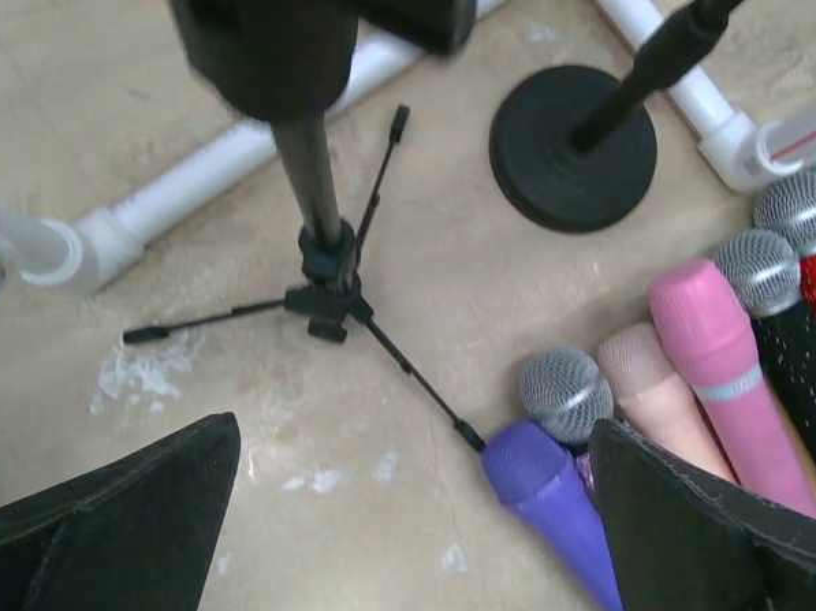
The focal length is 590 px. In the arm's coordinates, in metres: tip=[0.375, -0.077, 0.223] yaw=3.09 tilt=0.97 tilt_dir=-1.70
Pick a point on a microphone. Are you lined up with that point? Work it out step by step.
Microphone: at (697, 313)
Spot straight below the gripper: (386, 414)
Gap right in the image ≈ 0.153 m
Gap up in the image ≈ 0.053 m
Image right, in the arm's axes = (cos(yaw), sin(yaw)) = (cos(3.09), sin(3.09)) = (-0.999, 0.052)
Image up, in the arm's axes = (-sin(yaw), cos(yaw)) = (-0.052, -0.999)
Move = gap right * image right + gap up * image up = 0.153 * (-0.999, 0.052) + 0.053 * (-0.052, -0.999) = (-0.156, -0.045) m
New position = tip + move = (0.375, -0.077) + (-0.156, -0.045) = (0.219, -0.122) m
Distance to move = sqrt((-0.156)^2 + (-0.045)^2) = 0.162 m
Lined up (within 0.02 m)? 0.162 >= 0.02, so no
